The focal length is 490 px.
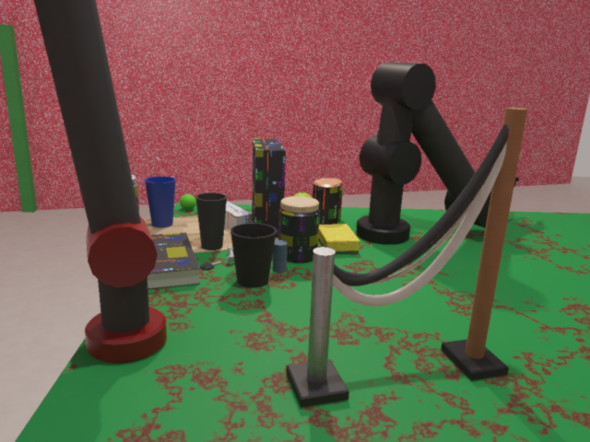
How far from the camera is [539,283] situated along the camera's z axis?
95.9 centimetres

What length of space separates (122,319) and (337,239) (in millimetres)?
520

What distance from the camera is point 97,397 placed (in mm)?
597

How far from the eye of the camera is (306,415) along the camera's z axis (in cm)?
57.5

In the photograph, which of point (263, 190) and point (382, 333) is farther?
point (263, 190)

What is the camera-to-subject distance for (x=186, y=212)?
1320 mm

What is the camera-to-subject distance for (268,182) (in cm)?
110.5

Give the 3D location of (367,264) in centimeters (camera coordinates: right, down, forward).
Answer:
(15.1, 9.1, 101.8)

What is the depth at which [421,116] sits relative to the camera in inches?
42.67

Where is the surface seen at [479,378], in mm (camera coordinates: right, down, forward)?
(248, 211, 648)

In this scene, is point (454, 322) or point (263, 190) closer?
point (454, 322)

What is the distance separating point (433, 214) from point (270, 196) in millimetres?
533

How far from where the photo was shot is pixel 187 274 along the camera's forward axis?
0.890m

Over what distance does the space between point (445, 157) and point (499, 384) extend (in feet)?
1.986

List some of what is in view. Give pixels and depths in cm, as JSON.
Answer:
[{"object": "cup", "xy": [160, 200], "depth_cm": 116.2}, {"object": "can", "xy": [327, 200], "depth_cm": 116.4}, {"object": "box", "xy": [267, 180], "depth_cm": 110.3}]

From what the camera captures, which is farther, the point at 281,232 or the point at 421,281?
the point at 281,232

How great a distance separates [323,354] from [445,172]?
687 mm

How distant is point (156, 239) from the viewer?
3.361 ft
